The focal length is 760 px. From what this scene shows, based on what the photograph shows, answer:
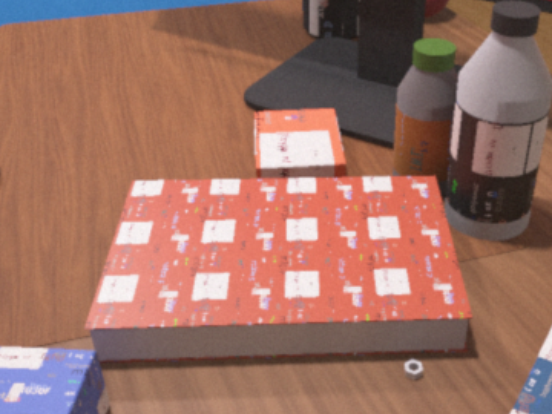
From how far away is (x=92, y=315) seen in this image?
0.449m

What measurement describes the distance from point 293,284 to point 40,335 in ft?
0.513

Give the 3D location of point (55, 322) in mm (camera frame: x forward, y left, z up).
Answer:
(486, 135, -71)

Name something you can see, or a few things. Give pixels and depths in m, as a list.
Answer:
- box [298, 144]: 0.599 m
- book [279, 272]: 0.472 m
- bottle [499, 128]: 0.480 m

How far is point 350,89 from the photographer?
2.327ft

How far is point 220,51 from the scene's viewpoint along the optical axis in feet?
2.662

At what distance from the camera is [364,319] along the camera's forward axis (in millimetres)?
434

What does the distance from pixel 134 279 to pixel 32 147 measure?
240 millimetres

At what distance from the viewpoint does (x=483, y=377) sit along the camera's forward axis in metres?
0.430

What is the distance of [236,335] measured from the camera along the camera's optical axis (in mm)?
443

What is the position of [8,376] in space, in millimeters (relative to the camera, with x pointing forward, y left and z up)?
(395, 132, -84)

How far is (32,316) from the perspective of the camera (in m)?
0.492

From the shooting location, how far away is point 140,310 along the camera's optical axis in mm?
450
